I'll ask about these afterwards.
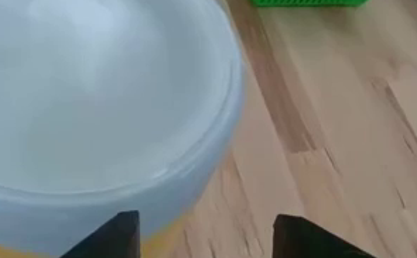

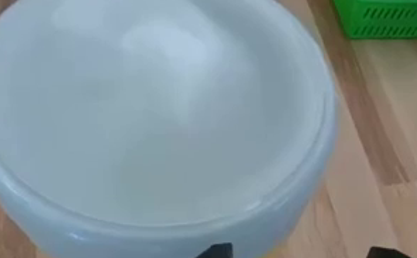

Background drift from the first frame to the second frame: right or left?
Right

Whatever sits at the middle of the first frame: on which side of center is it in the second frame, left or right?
Right

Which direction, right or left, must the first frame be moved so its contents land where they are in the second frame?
Right

